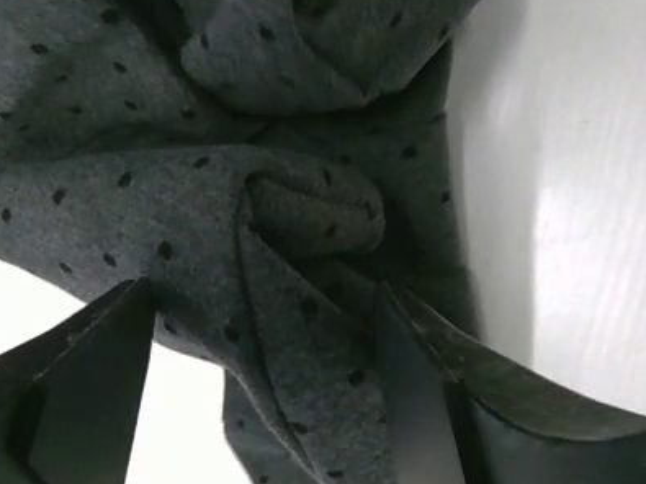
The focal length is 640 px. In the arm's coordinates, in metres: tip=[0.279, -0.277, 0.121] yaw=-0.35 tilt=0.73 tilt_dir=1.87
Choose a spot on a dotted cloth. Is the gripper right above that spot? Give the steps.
Dotted cloth: pixel (167, 33)
Spot straight below the gripper: (255, 285)
Offset right in the image: about -0.037 m
Offset up in the image: about 0.056 m
Image right, in the arm's axes = (cos(yaw), sin(yaw)) = (cos(-0.35), sin(-0.35)) = (0.939, -0.343)
Image up, in the arm's axes = (-sin(yaw), cos(yaw)) = (0.343, 0.939)
Move = offset right * image right + offset up * image up = -0.037 * (0.939, -0.343) + 0.056 * (0.343, 0.939) = (-0.016, 0.065) m
Goal = tip + move = (0.279, -0.277) + (-0.016, 0.065) = (0.263, -0.212) m
Distance to move = sqrt((-0.016)^2 + 0.065^2) = 0.067 m
Lined up (within 0.02 m)? 0.067 >= 0.02, so no
